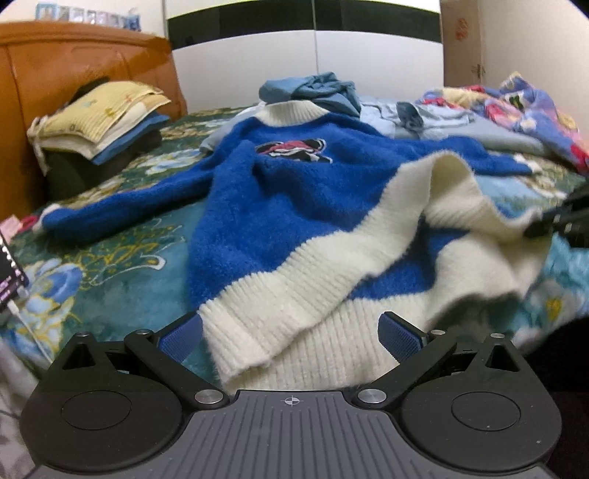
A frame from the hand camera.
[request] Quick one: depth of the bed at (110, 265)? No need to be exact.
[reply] 25 centimeters
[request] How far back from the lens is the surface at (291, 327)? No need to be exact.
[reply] 16 centimeters
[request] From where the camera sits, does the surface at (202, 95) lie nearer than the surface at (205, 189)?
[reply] no
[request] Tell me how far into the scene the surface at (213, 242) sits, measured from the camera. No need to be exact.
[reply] 22 centimeters
